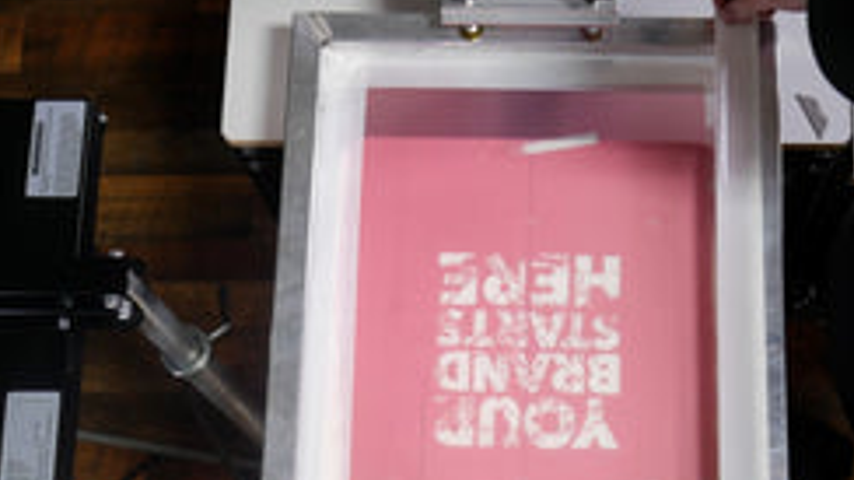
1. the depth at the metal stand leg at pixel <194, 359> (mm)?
approximately 1795 millimetres
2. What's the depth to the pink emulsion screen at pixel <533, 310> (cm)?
approximately 145.3 centimetres
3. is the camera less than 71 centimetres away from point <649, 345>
no
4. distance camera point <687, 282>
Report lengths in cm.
approximately 145.9 centimetres
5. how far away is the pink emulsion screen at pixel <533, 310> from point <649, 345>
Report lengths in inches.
approximately 4.7 inches
